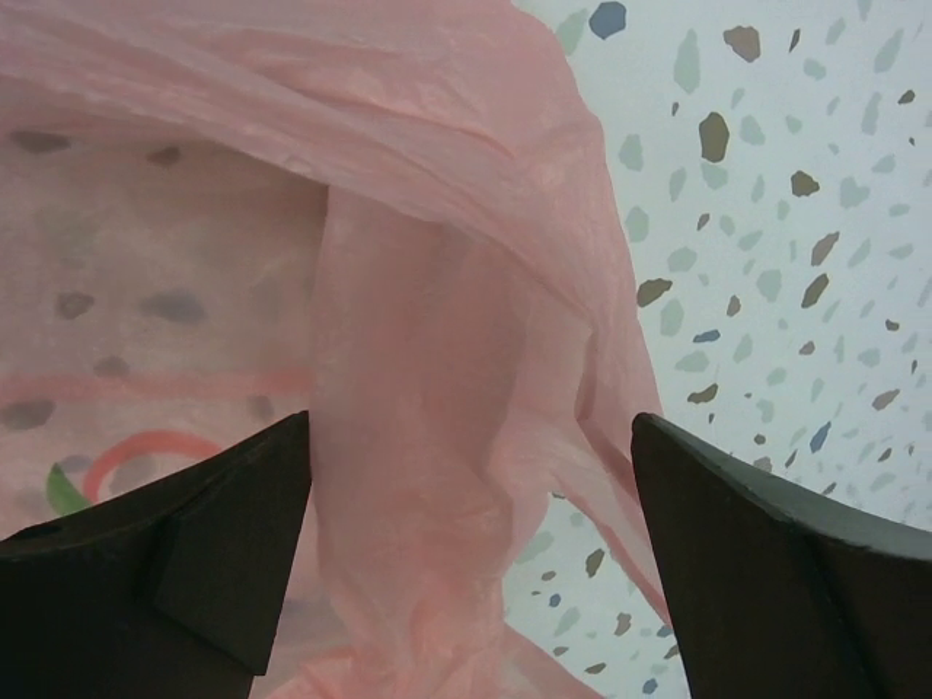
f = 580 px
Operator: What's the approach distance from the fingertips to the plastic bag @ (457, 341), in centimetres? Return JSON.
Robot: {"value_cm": 1.2}
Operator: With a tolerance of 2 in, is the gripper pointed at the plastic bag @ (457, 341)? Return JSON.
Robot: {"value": true}
